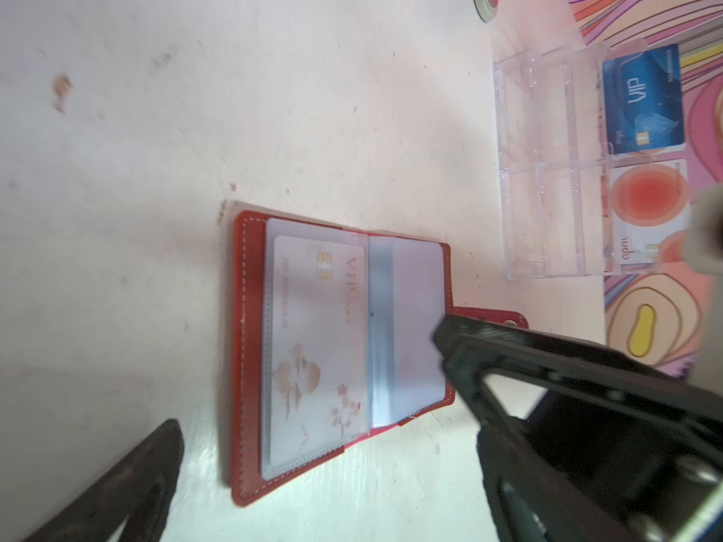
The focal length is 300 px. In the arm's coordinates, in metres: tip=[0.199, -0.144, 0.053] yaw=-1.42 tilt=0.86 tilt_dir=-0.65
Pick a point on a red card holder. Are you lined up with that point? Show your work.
Red card holder: at (247, 357)
Where the gripper would land if lowered straight down: (271, 410)
Error right in the picture ~ -0.010 m
Error up in the picture ~ 0.020 m
Picture right, in the arm's axes = (cos(yaw), sin(yaw)) = (cos(-1.42), sin(-1.42)) = (0.150, -0.989)
Picture up, in the arm's axes = (-sin(yaw), cos(yaw)) = (0.989, 0.150)
Move = error right * picture right + error up * picture up = -0.010 * (0.150, -0.989) + 0.020 * (0.989, 0.150) = (0.018, 0.013) m
Goal = tip + move = (0.199, -0.144) + (0.018, 0.013) = (0.217, -0.131) m
Distance to move = sqrt(0.018**2 + 0.013**2) = 0.022 m
Lined up (within 0.02 m)? 0.022 >= 0.02, so no
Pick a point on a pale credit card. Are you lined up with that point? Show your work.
Pale credit card: at (316, 347)
Where the gripper would land if lowered straight down: (271, 410)
Error right in the picture ~ 0.022 m
Error up in the picture ~ 0.021 m
Picture right, in the arm's axes = (cos(yaw), sin(yaw)) = (cos(-1.42), sin(-1.42)) = (0.150, -0.989)
Picture up, in the arm's axes = (-sin(yaw), cos(yaw)) = (0.989, 0.150)
Move = error right * picture right + error up * picture up = 0.022 * (0.150, -0.989) + 0.021 * (0.989, 0.150) = (0.024, -0.019) m
Goal = tip + move = (0.199, -0.144) + (0.024, -0.019) = (0.223, -0.163) m
Distance to move = sqrt(0.024**2 + (-0.019)**2) = 0.031 m
Lined up (within 0.02 m)? 0.031 >= 0.02, so no
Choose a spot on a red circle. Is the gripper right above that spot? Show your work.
Red circle: at (650, 207)
Where the gripper would land if lowered straight down: (271, 410)
Error right in the picture ~ 0.321 m
Error up in the picture ~ 0.113 m
Picture right, in the arm's axes = (cos(yaw), sin(yaw)) = (cos(-1.42), sin(-1.42)) = (0.150, -0.989)
Picture up, in the arm's axes = (-sin(yaw), cos(yaw)) = (0.989, 0.150)
Move = error right * picture right + error up * picture up = 0.321 * (0.150, -0.989) + 0.113 * (0.989, 0.150) = (0.160, -0.301) m
Goal = tip + move = (0.199, -0.144) + (0.160, -0.301) = (0.359, -0.445) m
Distance to move = sqrt(0.160**2 + (-0.301)**2) = 0.341 m
Lined up (within 0.02 m)? 0.341 >= 0.02, so no
